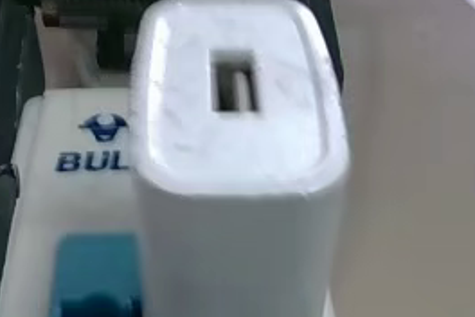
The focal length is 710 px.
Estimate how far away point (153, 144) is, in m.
0.09
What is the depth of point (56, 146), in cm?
15.5
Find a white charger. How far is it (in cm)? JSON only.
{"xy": [236, 208], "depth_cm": 8.3}
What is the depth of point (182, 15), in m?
0.11
